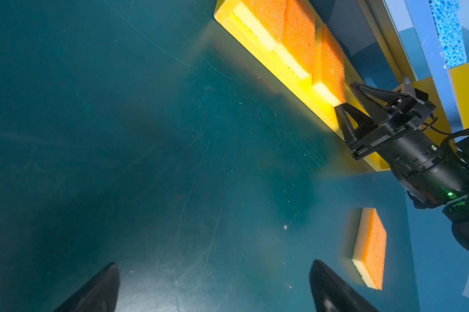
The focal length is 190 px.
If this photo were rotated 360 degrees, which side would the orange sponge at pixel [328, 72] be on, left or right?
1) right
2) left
1) right
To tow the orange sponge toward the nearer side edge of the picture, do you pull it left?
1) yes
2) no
2) no
